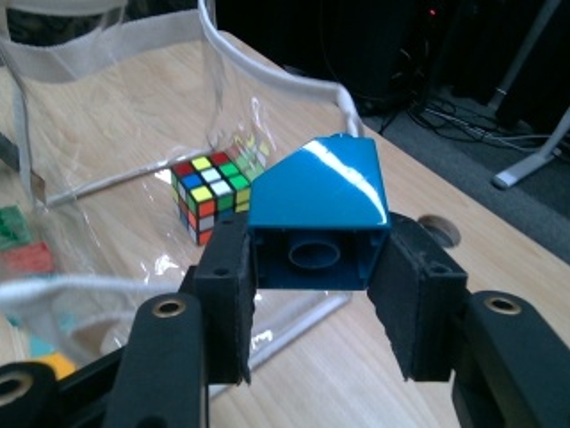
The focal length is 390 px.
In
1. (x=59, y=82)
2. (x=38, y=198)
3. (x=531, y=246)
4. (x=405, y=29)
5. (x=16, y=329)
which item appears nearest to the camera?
(x=59, y=82)

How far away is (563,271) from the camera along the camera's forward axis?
0.41 meters

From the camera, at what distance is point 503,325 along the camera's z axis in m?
0.06

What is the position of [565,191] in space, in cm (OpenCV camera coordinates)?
(122.8, -9.8, 169.8)

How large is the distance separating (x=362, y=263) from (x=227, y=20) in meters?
1.91

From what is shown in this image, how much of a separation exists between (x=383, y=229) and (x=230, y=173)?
0.916 feet

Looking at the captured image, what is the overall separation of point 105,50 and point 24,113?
76 mm

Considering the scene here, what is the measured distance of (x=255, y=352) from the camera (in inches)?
11.64

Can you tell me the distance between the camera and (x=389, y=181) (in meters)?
0.48

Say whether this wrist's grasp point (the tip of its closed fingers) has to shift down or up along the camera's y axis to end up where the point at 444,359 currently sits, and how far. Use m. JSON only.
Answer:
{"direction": "down", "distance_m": 0.022}

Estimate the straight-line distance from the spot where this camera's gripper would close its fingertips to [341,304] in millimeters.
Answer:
243

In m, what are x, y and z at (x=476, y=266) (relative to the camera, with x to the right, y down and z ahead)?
(0.197, 0.054, 0.400)

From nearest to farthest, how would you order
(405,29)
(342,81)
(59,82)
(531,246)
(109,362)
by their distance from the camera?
1. (109,362)
2. (59,82)
3. (531,246)
4. (405,29)
5. (342,81)

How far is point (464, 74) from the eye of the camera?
2164mm

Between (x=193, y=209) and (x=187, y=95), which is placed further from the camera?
(x=187, y=95)

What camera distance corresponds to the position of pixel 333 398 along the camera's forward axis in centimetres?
28.6

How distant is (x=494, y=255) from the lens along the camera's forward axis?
415 mm

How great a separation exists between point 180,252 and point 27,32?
0.658 ft

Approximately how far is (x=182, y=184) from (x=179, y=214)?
0.06m

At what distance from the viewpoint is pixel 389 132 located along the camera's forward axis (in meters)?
1.84

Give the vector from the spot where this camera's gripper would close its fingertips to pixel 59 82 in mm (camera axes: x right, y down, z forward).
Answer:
(-160, -95, 146)

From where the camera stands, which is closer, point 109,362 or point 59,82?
point 109,362

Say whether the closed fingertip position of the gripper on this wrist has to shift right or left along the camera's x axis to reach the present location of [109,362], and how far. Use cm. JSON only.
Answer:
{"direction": "left", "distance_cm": 3.7}

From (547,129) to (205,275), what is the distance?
2.33 m

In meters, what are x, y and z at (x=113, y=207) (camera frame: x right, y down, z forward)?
(-0.170, -0.006, 0.382)

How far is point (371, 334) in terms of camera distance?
32.7 centimetres

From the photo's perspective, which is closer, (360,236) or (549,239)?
(360,236)
